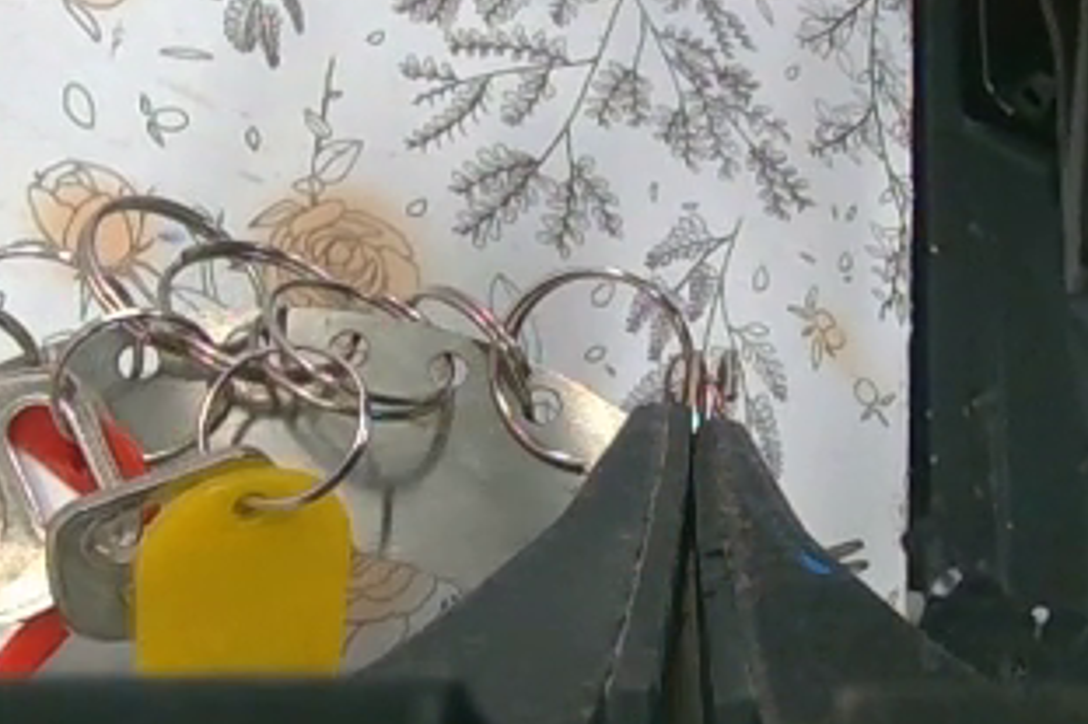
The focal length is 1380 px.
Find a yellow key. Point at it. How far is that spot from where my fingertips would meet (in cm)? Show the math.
Where the fingertips would meet: pixel (691, 444), depth: about 14.9 cm
Yellow key: pixel (236, 582), depth: about 13.9 cm
Ahead = object depth - fingertip depth = 13.9 - 14.9 = -1.0 cm
Right of the fingertips: about -4.6 cm
Down from the fingertips: about 1.3 cm
Straight-line distance = sqrt(ahead^2 + right^2 + down^2) = sqrt((-1.0)^2 + (-4.6)^2 + 1.3^2) = 4.9 cm
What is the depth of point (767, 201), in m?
0.286
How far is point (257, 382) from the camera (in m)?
0.152
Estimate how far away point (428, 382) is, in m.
0.159
